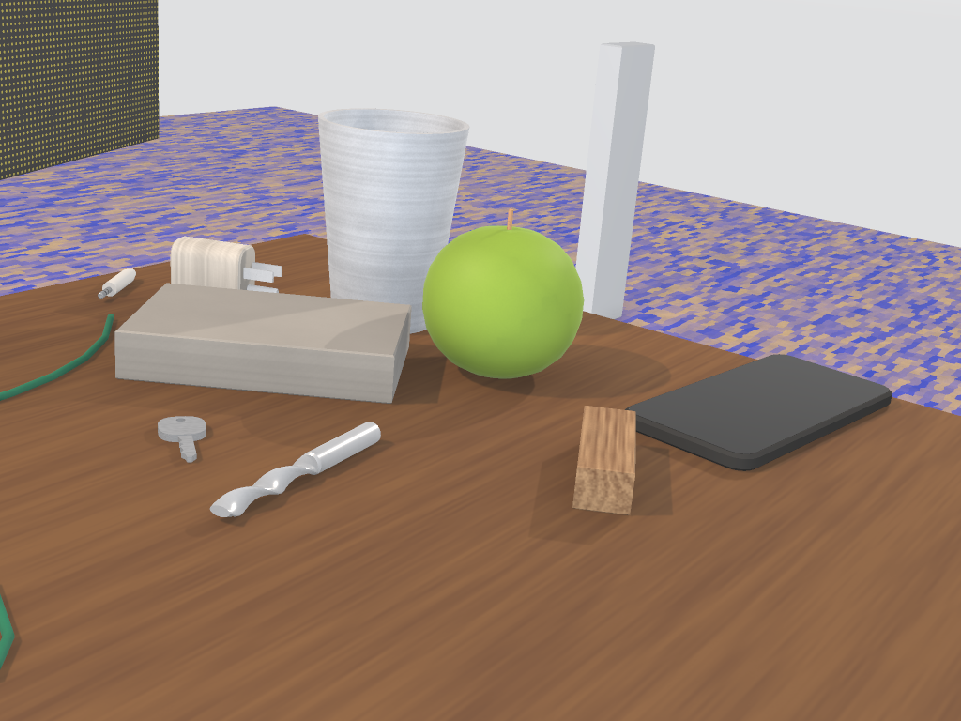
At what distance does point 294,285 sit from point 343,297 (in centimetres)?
8.7

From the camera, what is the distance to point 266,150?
18.164ft

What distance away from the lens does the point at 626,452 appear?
20.14 inches

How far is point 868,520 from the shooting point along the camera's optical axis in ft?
1.682

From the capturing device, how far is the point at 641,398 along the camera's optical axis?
2.059 ft

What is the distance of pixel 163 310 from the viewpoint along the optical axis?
2.035 ft

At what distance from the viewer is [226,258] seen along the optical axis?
0.694 m

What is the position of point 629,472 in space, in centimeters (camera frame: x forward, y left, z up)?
(49.3, -5.9, -4.5)

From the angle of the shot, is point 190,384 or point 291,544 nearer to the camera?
point 291,544

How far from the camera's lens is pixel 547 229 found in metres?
4.516

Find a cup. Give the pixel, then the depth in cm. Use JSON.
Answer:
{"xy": [388, 200], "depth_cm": 65.6}

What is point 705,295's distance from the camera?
384.1 cm

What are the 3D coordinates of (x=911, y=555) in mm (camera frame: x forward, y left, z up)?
(486, -170, -77)

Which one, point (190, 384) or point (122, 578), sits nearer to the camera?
point (122, 578)

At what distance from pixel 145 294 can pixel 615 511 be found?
35.3cm

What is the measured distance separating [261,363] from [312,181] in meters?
4.491

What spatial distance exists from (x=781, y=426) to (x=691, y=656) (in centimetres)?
20.5

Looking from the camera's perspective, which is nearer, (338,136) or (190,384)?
(190,384)
